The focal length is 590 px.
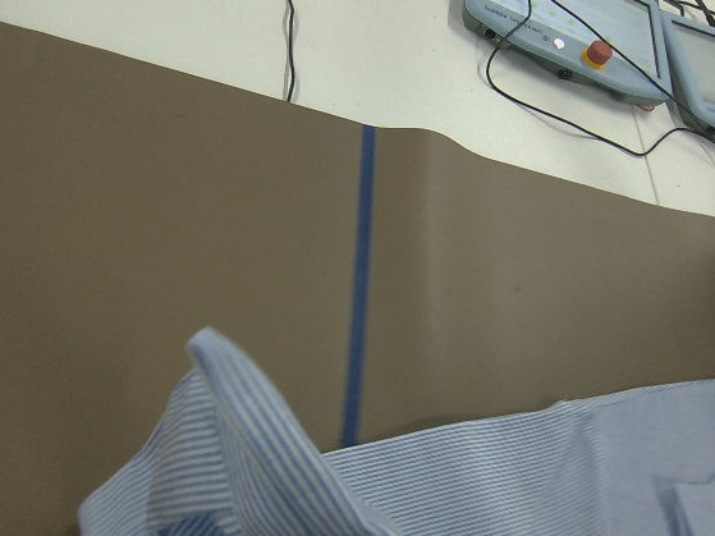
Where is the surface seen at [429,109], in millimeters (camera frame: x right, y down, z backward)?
(78, -173, -654)

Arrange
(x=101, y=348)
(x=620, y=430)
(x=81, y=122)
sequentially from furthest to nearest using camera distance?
(x=620, y=430) > (x=81, y=122) > (x=101, y=348)

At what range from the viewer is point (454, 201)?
0.449m

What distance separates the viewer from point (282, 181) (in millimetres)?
403

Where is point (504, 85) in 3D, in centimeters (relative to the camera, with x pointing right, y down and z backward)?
(17.6, -21.9, -72.1)

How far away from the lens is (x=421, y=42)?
0.705 metres

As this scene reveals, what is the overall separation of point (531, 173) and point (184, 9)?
37.8 centimetres

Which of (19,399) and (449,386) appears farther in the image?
(449,386)

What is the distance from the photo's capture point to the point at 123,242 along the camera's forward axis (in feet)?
1.123

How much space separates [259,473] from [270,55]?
523 millimetres

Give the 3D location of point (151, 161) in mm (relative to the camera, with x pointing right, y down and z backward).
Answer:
(-130, -67, -375)

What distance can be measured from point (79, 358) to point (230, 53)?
1.276 feet

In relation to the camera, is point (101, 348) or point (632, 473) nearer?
point (101, 348)

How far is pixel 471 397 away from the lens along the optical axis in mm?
374

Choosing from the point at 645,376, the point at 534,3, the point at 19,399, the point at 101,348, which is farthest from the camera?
the point at 534,3

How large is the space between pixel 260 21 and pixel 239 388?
1.793 feet

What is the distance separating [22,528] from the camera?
0.261 meters

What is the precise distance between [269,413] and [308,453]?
0.053 ft

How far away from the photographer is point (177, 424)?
0.647 feet

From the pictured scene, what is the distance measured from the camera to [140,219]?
1.158ft

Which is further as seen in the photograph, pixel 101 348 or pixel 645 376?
pixel 645 376

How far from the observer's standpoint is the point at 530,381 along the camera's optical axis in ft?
1.298

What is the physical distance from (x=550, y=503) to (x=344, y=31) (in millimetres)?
527
